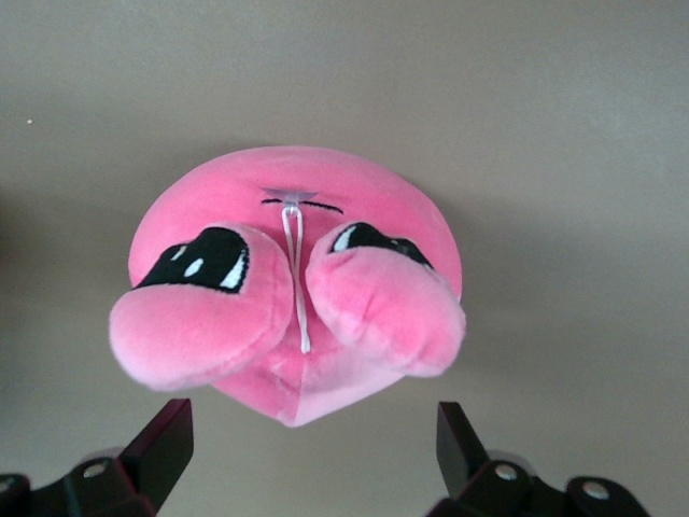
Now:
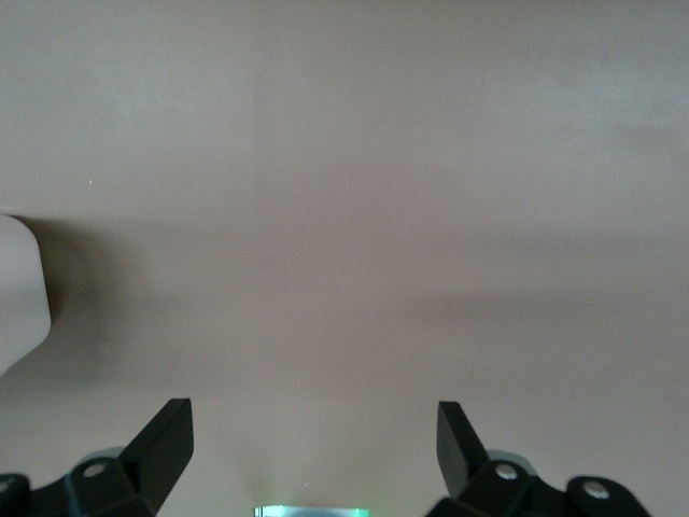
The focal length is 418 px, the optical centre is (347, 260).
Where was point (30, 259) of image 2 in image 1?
out of view
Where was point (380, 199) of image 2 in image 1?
[557, 269]
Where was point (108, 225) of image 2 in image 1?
[49, 209]
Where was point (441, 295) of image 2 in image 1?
[594, 431]
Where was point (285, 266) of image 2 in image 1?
hidden
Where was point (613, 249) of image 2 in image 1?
out of view
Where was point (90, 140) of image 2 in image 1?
[34, 34]
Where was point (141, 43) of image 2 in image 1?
out of view
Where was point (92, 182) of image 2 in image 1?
[27, 121]
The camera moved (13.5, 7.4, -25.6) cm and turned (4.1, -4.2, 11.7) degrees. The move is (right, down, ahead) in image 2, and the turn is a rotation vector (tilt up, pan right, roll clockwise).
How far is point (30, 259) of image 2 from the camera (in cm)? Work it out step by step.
Same point in image 1: out of view, so can't triangulate
Depth by eye ≈ 54.4 cm
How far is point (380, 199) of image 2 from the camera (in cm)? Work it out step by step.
Same point in image 1: (557, 269)
Lens distortion: small
Corrected for the turn = (557, 269) rotated by (-4.1, 4.2, -11.7) degrees = (597, 252)
Parallax in x = 597 − 380 = 217 px
Pixels from centre = 597 − 347 = 250 px
Depth = (focal length × move right − pixels from centre × move ahead) ÷ parallax = (418 × 13.5 − 250 × (-25.6)) ÷ 217 = (5643 − (-6400)) ÷ 217 = 12043 ÷ 217 = 55.5 cm
